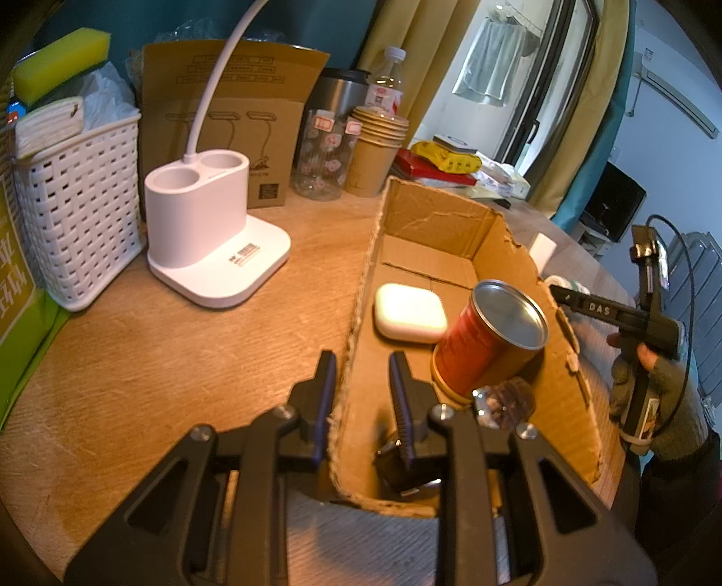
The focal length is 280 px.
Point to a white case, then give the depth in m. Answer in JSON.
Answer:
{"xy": [409, 311], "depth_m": 0.180}

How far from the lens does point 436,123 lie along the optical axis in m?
2.124

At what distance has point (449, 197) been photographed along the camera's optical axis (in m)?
0.254

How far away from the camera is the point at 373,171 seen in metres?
0.333

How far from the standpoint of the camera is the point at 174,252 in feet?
0.515

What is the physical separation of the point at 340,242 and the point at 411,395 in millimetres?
195

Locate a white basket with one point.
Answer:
(77,217)

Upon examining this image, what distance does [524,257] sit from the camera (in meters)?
0.199

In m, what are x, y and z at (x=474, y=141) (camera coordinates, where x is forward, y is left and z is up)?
(1.846, -0.927, 1.210)

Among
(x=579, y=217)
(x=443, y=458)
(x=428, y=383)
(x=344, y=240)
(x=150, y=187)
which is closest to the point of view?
(x=443, y=458)

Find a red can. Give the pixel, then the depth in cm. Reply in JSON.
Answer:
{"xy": [488, 343], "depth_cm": 13.1}

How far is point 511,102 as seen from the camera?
4.130ft

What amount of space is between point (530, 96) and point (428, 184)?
0.923 meters

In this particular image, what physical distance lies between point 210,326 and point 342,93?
1.036 ft

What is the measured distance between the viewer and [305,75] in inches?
7.24

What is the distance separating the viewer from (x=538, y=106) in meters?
0.803

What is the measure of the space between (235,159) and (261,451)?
8.24 inches

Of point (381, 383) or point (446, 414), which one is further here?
point (381, 383)

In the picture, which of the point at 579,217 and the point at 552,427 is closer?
the point at 552,427

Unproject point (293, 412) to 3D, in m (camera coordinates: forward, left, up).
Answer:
(0.078, 0.020, -0.037)

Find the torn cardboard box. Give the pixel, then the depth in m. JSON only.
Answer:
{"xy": [433, 221], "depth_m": 0.271}
